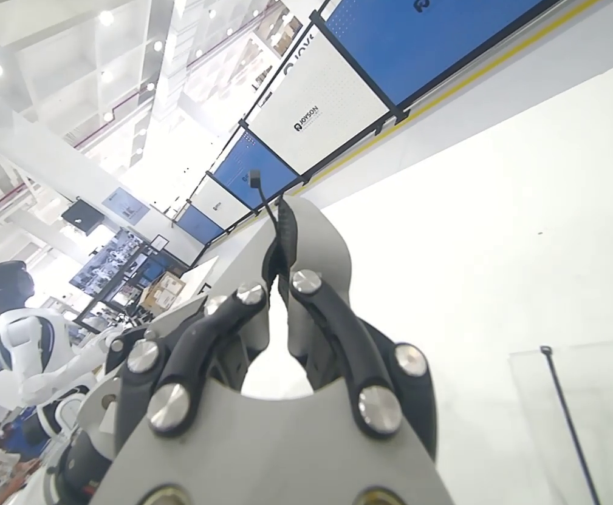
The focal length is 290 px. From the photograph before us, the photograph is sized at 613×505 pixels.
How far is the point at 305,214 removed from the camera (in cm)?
12.2

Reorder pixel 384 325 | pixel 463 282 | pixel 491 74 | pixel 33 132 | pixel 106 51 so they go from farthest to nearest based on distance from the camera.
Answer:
pixel 106 51
pixel 33 132
pixel 491 74
pixel 384 325
pixel 463 282

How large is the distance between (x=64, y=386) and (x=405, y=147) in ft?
7.664

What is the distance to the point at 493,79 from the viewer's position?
158.0cm

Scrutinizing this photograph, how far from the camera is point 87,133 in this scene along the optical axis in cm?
560.7

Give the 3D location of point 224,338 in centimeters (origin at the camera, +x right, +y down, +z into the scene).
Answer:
(-2.4, 2.5, 8.4)

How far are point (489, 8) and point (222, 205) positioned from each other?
3475mm

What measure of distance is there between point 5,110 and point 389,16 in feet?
19.062

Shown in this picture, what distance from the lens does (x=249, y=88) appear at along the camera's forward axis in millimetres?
6138

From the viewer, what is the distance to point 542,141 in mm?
324

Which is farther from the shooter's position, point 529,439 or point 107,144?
point 107,144

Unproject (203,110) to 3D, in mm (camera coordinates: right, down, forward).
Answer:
(-2456, -3463, 6062)

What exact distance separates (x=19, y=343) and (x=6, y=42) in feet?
17.733

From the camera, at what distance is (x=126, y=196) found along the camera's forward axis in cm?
447.3

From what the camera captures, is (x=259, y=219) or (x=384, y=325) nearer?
(x=384, y=325)

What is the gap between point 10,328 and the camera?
1152 mm

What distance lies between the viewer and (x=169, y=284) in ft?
5.415

